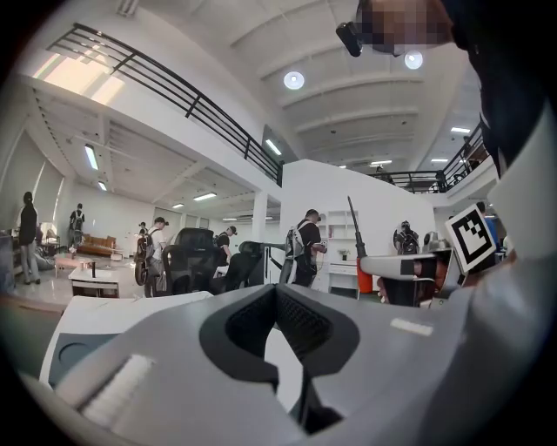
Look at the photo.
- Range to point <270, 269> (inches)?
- 90.4 inches
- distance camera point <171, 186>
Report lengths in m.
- 3.173 metres
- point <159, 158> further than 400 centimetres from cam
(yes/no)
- No
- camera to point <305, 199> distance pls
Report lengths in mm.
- 3543 millimetres
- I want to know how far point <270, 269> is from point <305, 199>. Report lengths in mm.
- 2148 millimetres
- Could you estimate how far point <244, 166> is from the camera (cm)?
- 268.0 centimetres
